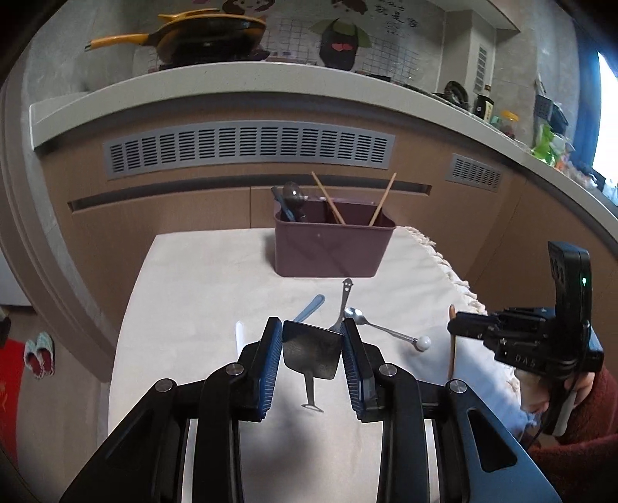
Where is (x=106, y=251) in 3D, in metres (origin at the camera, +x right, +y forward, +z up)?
(-0.475, 0.405, 0.024)

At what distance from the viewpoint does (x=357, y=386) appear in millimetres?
74

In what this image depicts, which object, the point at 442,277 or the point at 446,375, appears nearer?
the point at 446,375

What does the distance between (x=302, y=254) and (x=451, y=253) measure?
24.60 inches

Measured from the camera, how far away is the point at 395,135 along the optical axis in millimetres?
425

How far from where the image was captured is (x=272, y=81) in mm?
295

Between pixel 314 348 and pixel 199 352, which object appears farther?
pixel 199 352

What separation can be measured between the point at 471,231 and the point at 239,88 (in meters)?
0.802

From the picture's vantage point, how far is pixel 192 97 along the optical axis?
0.291 m

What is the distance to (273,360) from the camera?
0.311ft

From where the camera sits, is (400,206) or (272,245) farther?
(400,206)

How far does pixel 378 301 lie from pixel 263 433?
0.258 meters

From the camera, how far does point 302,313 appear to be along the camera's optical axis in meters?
0.332

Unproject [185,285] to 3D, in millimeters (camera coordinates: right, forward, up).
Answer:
(-196, 339, -38)

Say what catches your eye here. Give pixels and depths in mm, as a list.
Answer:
- shovel-shaped spoon [312,354]: 121 mm
- grey vent grille [247,149]: 381 mm
- cloth-covered counter [201,294]: 332 mm

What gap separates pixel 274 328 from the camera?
0.364 feet

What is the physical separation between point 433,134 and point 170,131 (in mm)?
543

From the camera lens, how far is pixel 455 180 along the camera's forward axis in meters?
0.533
